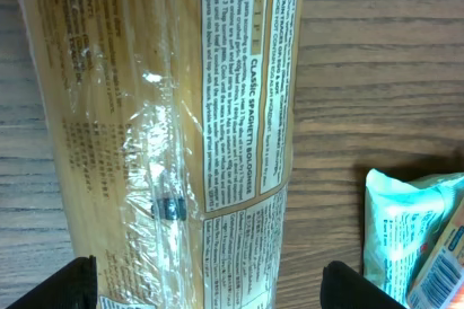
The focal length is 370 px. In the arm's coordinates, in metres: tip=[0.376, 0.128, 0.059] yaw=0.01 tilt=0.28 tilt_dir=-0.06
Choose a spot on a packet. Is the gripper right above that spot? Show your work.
Packet: at (410, 208)
Spot straight below the gripper: (190, 221)
Offset right in the image ≈ 0.102 m
Offset up in the image ≈ -0.023 m, after correcting for the viewing angle (in raw pixels, the point is above the landing spot)
Image right, in the arm's axes = (cos(yaw), sin(yaw)) = (cos(0.01), sin(0.01)) = (1.000, 0.010)
Image up, in the arm's axes = (-sin(yaw), cos(yaw)) = (-0.010, 1.000)
Move = offset right × image right + offset up × image up = 0.102 × (1.000, 0.010) + (-0.023) × (-0.010, 1.000) = (0.102, -0.022) m
Goal = tip + move = (0.376, 0.128) + (0.102, -0.022) = (0.478, 0.106) m
Distance to move = √(0.102² + (-0.022)²) = 0.104 m
Lined up (within 0.02 m)? 0.104 ≥ 0.02, so no
